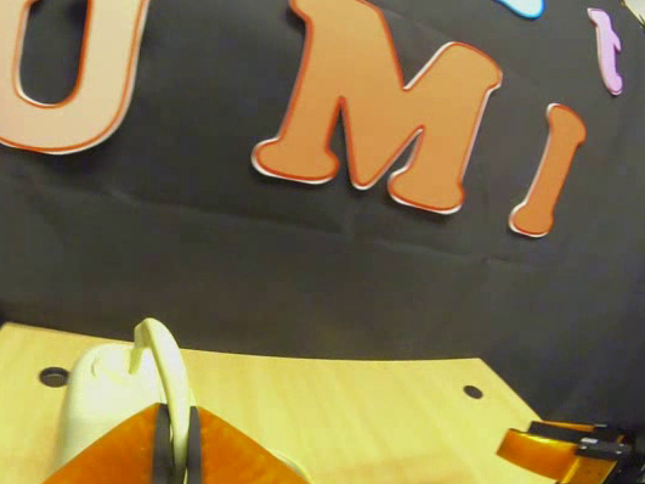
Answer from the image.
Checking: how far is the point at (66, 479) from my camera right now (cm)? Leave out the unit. 6.9
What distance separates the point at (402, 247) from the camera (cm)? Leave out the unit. 68.9
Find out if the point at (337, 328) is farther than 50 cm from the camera Yes
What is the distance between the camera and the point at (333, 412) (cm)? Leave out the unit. 63.4
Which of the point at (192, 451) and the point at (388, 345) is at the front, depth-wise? point at (192, 451)
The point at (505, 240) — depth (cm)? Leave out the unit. 75.2
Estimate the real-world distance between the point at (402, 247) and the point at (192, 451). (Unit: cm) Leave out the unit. 61.8
